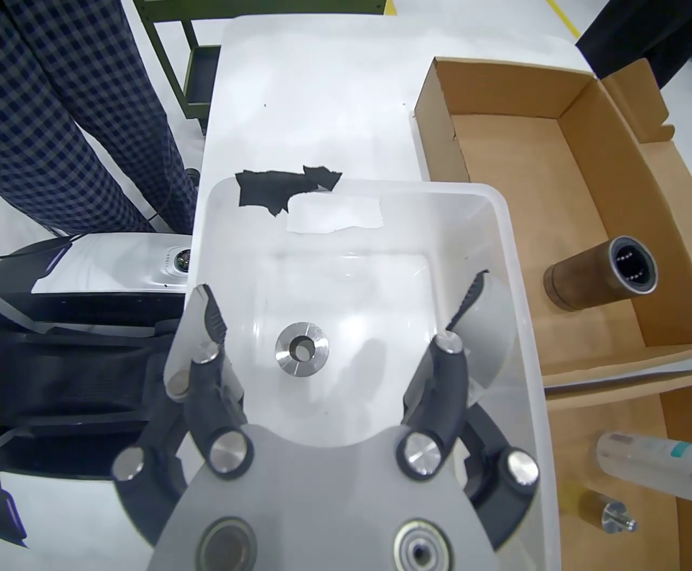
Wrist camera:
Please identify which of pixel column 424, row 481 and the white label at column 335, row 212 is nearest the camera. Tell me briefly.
The nearer one is pixel column 424, row 481.
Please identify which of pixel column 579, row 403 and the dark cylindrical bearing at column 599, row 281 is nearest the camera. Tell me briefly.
The nearer one is pixel column 579, row 403.
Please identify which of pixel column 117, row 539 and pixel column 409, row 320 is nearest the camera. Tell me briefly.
The nearer one is pixel column 409, row 320.
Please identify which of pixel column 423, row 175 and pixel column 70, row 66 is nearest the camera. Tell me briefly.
The nearer one is pixel column 423, row 175.
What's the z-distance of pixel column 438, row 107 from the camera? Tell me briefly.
Its depth is about 25.3 centimetres.
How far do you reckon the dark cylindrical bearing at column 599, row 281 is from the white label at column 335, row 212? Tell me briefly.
My estimate is 22.5 centimetres.
